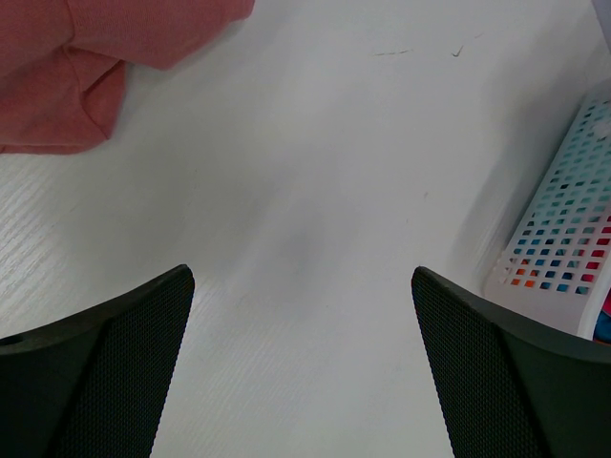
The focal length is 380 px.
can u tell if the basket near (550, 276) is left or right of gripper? right
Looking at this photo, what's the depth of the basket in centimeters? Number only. 29.3
